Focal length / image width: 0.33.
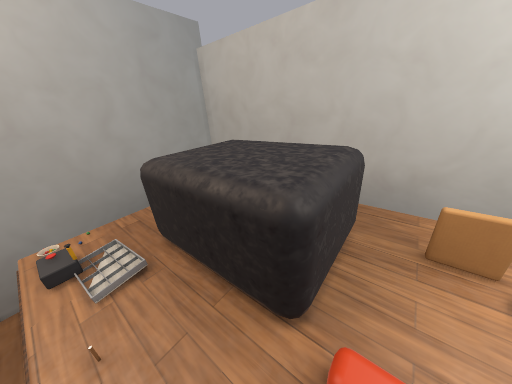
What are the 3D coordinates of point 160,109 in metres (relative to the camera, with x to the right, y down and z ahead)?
(-1.164, -1.005, 2.304)

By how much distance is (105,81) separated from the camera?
1.857 meters

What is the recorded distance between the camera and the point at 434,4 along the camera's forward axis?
1183 millimetres

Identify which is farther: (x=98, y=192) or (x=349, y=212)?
(x=98, y=192)

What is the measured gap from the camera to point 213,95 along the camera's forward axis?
260.7cm

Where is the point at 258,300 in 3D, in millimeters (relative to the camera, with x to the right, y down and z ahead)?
(10, 444, 774)

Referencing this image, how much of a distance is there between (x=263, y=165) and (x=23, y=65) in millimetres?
2127

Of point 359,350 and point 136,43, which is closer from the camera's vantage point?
point 359,350

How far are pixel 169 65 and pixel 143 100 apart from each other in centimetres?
55.9

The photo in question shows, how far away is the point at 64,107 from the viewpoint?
167.8cm

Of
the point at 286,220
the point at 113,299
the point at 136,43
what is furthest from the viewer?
the point at 136,43

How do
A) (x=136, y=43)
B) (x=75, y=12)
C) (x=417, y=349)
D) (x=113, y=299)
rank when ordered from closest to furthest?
(x=417, y=349), (x=113, y=299), (x=75, y=12), (x=136, y=43)

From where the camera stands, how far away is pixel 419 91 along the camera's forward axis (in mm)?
1361

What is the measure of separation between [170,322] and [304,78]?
2.088 meters

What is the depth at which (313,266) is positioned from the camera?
63.5 cm

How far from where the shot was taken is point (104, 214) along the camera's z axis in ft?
6.803

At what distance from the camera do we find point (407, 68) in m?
1.357

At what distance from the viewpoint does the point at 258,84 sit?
83.72 inches

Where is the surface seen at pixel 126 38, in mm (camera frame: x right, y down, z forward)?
(-1312, -1555, 1915)

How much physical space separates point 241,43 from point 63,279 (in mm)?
2509

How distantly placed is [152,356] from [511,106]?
7.424 ft

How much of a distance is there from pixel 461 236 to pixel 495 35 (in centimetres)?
121.0

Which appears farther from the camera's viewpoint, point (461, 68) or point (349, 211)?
point (461, 68)
